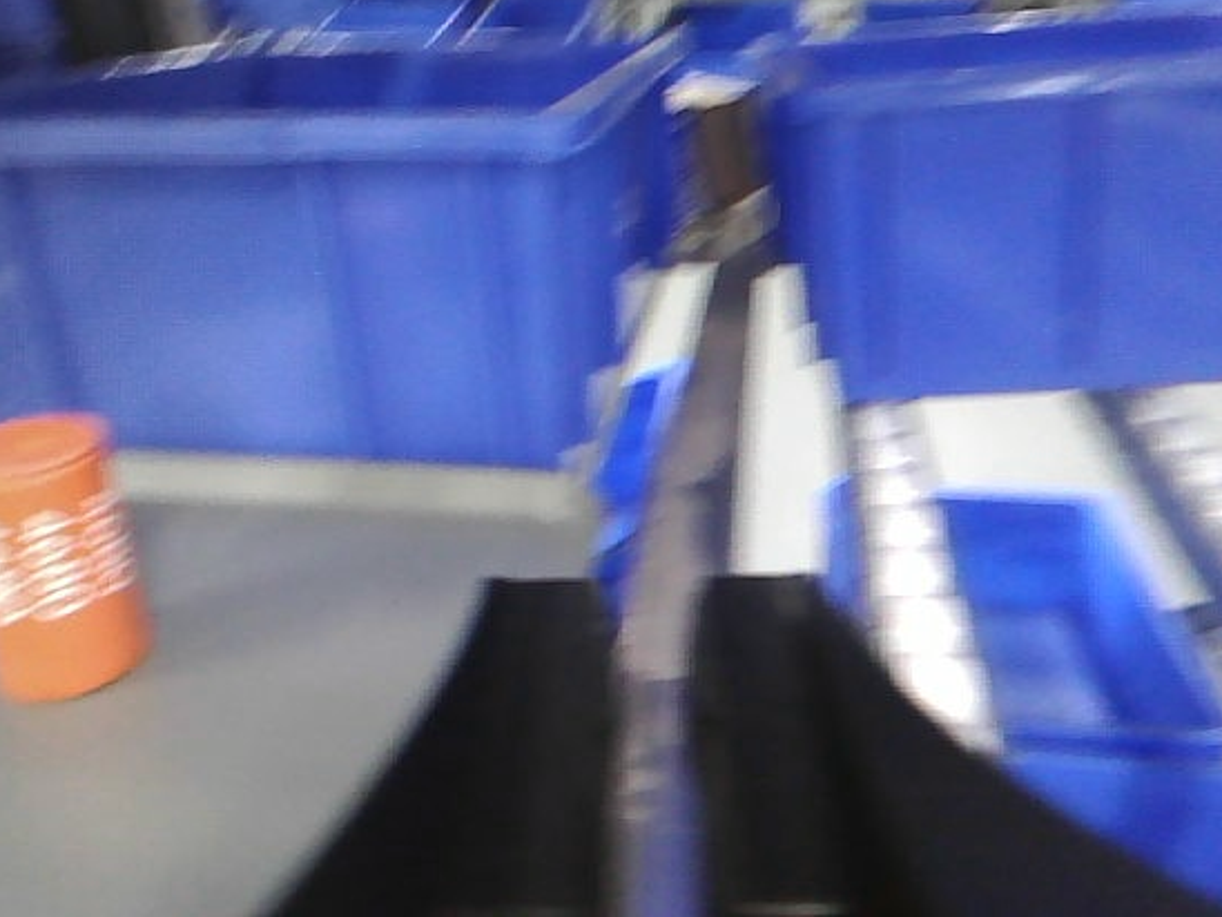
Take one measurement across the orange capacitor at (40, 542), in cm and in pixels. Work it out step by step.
True span ≈ 8.9 cm
Opposite edges: (14, 419), (74, 694)
Apparent span = √((74 − 14)² + (694 − 419)²) = 281 px
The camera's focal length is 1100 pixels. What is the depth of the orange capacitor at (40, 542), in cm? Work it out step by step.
Depth = focal length × true span / apparent span = 1100 × 8.9 / 281 = 34.8 cm
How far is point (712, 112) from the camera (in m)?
0.938
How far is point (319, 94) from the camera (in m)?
0.789
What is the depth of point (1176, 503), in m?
0.514
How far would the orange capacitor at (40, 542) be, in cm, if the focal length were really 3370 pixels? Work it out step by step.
Depth = focal length × true span / apparent span = 3370 × 8.9 / 281 = 106.7 cm
